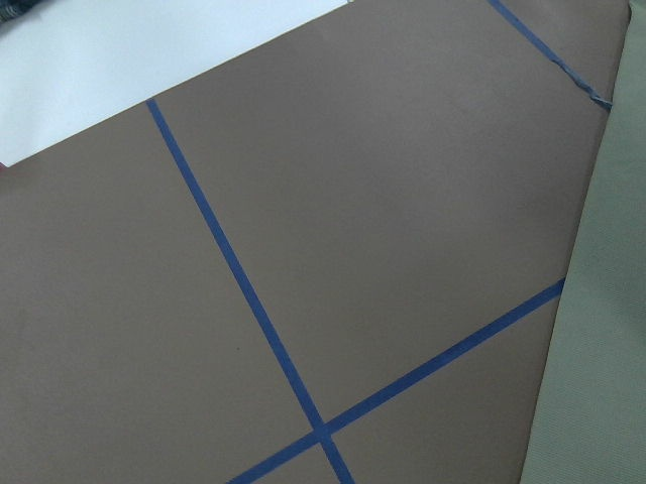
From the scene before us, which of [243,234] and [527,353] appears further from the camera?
[243,234]

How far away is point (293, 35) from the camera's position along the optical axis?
21.79 inches

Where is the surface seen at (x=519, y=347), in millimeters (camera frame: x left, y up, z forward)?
(-168, -88, 402)

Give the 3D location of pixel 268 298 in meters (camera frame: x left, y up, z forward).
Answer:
(0.050, -0.050, 0.435)

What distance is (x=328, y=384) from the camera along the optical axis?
15.84 inches

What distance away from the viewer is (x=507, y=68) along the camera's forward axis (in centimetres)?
51.2

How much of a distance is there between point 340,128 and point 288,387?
0.883 ft

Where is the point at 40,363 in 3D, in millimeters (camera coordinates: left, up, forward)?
(258, -109, 428)

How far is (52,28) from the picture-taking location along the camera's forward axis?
0.73 m

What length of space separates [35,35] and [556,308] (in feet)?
2.70

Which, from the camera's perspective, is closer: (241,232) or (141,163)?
(241,232)

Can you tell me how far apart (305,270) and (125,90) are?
430 mm

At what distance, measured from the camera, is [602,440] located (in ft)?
1.21

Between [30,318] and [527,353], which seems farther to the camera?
[30,318]

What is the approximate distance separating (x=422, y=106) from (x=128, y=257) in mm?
340

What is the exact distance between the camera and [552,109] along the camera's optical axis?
488mm

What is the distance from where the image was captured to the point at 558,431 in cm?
37.4

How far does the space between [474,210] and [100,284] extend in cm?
36.8

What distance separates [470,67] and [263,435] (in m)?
0.43

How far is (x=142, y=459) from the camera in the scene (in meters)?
0.39

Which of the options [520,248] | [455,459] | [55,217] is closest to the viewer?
[455,459]

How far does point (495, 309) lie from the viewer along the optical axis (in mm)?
415

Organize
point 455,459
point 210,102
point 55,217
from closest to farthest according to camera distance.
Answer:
1. point 455,459
2. point 55,217
3. point 210,102
